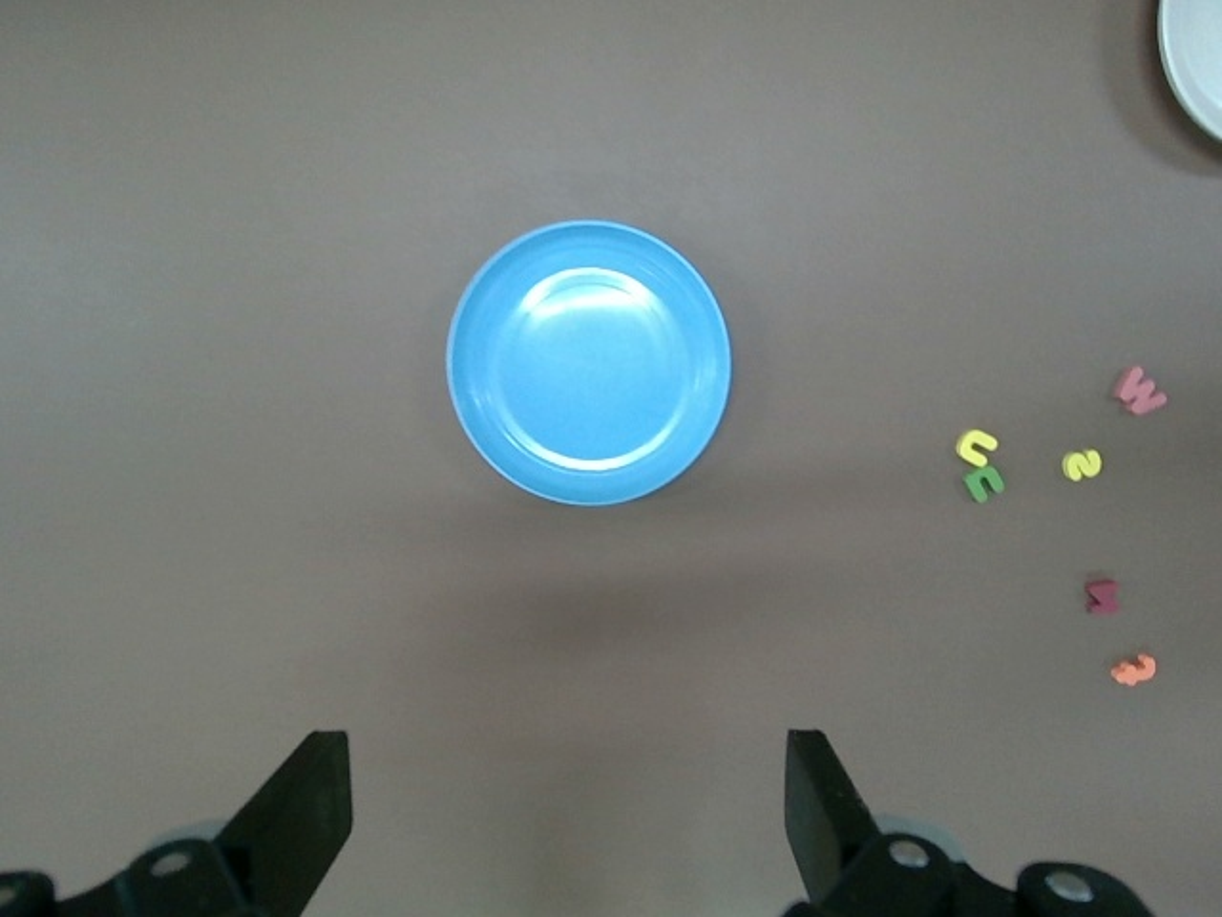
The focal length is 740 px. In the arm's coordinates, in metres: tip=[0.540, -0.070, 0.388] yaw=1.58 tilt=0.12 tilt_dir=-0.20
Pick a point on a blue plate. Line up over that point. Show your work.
Blue plate: pixel (590, 365)
Going straight down, the gripper lands at: (615, 445)
Error right in the image ≈ -0.016 m
Error up in the image ≈ 0.057 m
Image right, in the arm's axes = (cos(yaw), sin(yaw)) = (cos(1.58), sin(1.58)) = (-0.009, 1.000)
Image up, in the arm's axes = (-sin(yaw), cos(yaw)) = (-1.000, -0.009)
Move = error right × image right + error up × image up = -0.016 × (-0.009, 1.000) + 0.057 × (-1.000, -0.009) = (-0.057, -0.017) m
Goal = tip + move = (0.540, -0.070) + (-0.057, -0.017) = (0.483, -0.087) m
Distance to move = √((-0.057)² + (-0.017)²) = 0.059 m
Lined up before moving (within 0.02 m)? 0.059 ≥ 0.02, so no
